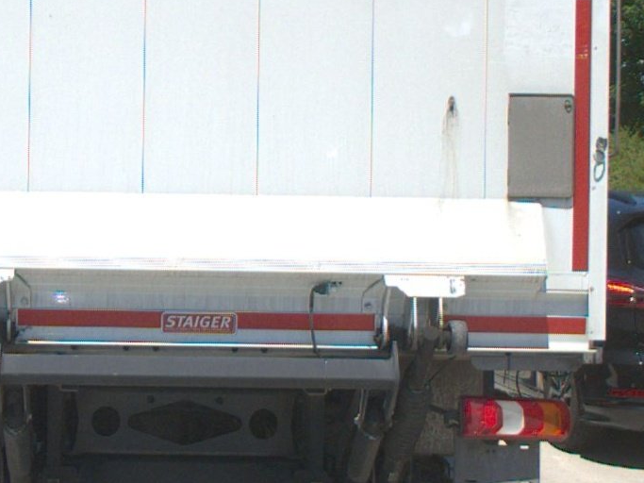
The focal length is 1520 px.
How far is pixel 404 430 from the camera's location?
19.5 feet

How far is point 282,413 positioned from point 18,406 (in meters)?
1.29

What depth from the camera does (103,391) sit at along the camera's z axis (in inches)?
196

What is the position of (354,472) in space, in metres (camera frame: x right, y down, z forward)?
(0.10, 0.72, 5.07)

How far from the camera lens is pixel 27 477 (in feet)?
15.8

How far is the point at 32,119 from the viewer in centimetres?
475

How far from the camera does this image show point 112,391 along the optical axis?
505cm

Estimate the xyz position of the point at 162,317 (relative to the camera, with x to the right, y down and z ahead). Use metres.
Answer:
(-0.49, 0.22, 4.61)

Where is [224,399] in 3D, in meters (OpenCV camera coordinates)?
(-0.35, 0.54, 5.51)

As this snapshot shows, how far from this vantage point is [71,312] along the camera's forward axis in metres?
4.56

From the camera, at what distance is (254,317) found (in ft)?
15.3

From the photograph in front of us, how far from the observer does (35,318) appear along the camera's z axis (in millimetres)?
4537

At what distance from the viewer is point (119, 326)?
15.2 ft
